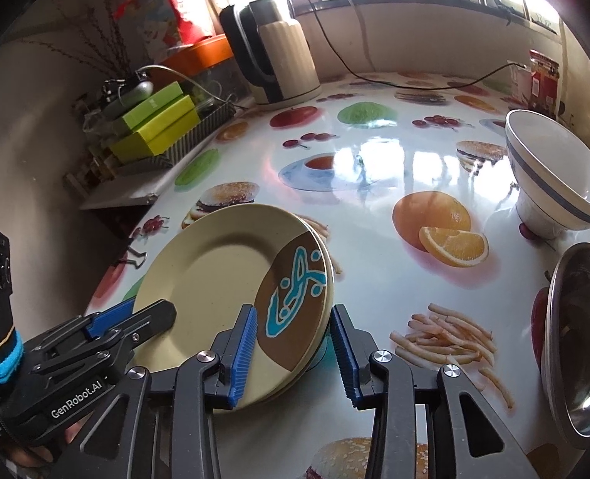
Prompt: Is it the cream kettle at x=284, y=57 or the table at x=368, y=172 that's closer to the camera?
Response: the table

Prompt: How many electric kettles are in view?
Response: There is one electric kettle.

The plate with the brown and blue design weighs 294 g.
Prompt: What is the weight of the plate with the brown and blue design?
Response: 294 g

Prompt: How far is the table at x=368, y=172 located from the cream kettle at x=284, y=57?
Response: 30.6 cm

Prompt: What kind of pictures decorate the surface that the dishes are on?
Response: The surface is decorated with pictures of food, such as burgers, fries and fruit.

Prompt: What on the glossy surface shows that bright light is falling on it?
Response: Bright white reflections

